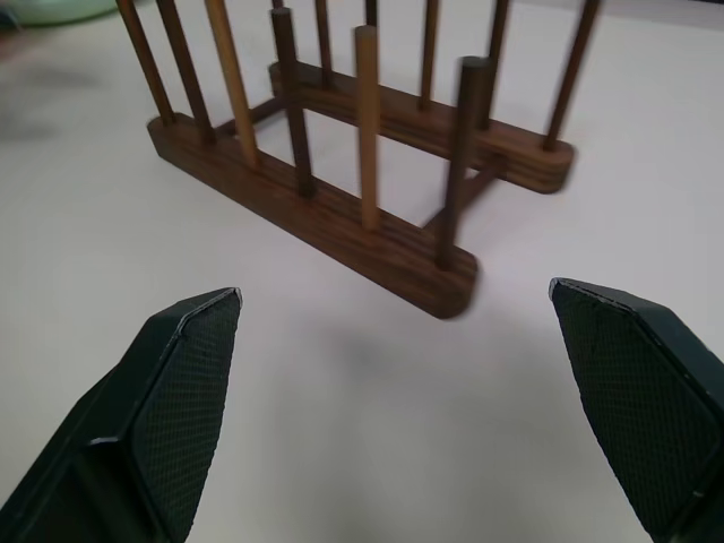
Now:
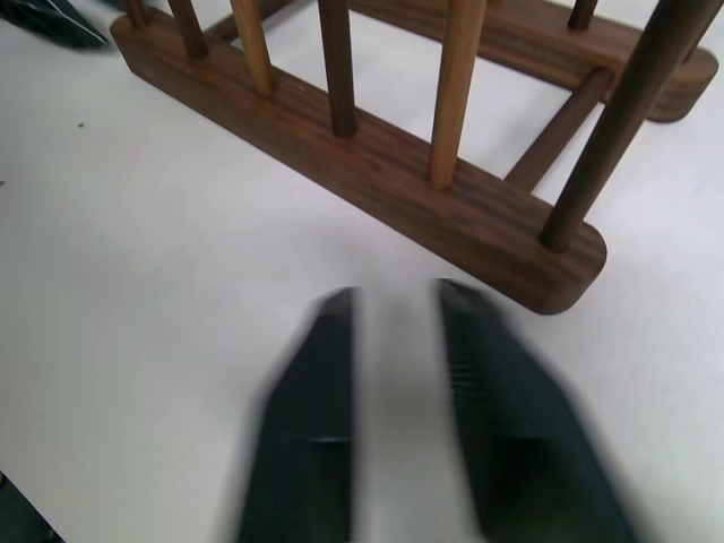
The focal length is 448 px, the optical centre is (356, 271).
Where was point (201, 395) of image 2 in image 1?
hidden
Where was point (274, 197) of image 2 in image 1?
[219, 279]
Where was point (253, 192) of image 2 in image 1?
[203, 275]
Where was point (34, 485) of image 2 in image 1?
out of view
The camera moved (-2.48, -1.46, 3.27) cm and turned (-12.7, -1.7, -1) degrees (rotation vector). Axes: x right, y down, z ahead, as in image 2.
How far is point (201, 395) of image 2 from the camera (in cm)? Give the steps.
Same point in image 1: hidden, so can't triangulate
Depth ≈ 12.7 cm
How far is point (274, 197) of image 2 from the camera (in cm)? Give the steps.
Same point in image 1: (219, 279)
Lens distortion: small
Without the rotation = (219, 279) rotated by (12.7, 1.7, 1) degrees = (231, 176)
Disparity in x = 231 − 274 = -43 px
Pixels from centre = 231 − 356 = -125 px
Depth = (focal length × move right − pixels from centre × move ahead) / disparity = (448 × (-2.48) − (-125) × 3.27) / (-43) = (-1111.04 − (-408.75)) / (-43) = -702.29 / (-43) = 16.3 cm
